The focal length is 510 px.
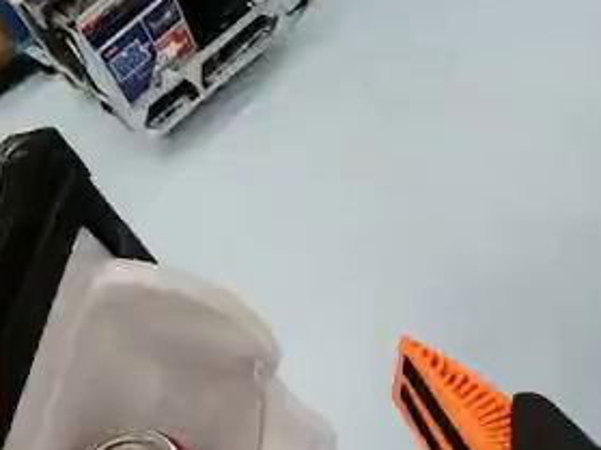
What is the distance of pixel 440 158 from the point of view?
1.228m

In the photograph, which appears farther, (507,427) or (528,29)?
(528,29)

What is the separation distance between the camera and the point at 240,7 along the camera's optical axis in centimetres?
141.8

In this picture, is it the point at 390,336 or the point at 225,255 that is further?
the point at 225,255

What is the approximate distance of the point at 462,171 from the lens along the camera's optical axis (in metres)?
1.195

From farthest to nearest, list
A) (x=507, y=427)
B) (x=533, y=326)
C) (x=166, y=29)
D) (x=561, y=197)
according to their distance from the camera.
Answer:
(x=166, y=29)
(x=561, y=197)
(x=533, y=326)
(x=507, y=427)

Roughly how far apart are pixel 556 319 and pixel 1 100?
197.7 cm

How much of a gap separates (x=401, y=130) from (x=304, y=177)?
0.250m

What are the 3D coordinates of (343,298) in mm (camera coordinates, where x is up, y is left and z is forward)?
(-148, -81, 1070)

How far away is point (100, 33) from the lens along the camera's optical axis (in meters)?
1.167

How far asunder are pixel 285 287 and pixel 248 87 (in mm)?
693

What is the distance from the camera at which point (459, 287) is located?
1.039 m

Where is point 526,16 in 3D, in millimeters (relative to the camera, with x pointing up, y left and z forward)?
(516, -544, 1432)

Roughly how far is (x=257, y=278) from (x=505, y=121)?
64.2 centimetres

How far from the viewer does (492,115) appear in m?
1.269

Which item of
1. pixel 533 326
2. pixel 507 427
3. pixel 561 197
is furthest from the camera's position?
pixel 561 197

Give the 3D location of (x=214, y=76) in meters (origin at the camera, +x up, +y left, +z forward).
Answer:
(0.422, 0.245, 1.454)

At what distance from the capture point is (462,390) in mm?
154

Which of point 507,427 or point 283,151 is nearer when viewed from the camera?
point 507,427

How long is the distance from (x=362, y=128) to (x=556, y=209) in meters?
0.455

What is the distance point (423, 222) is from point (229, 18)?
765 millimetres

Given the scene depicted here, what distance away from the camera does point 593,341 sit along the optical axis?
3.106 ft

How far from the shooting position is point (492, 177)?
1.170m
